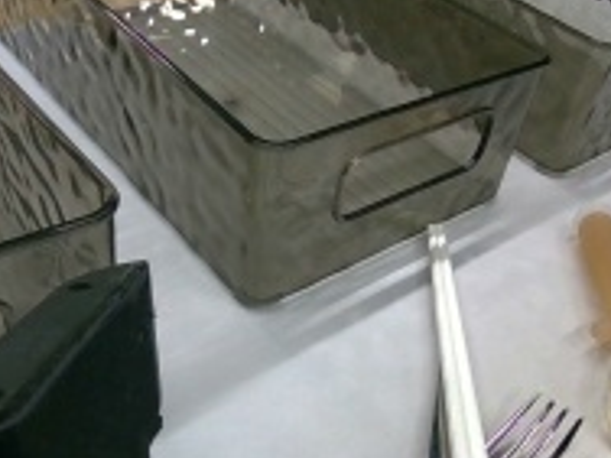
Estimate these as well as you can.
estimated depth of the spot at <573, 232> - 0.332 m
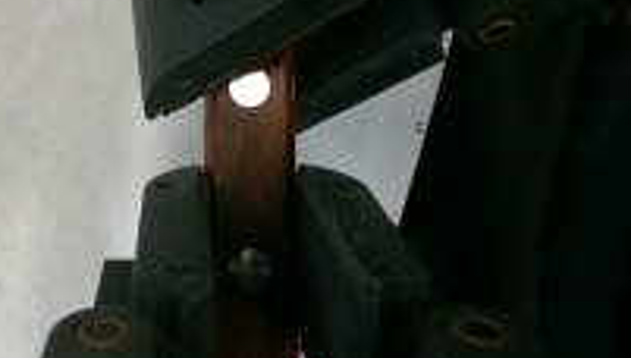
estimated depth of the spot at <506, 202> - 0.202 m
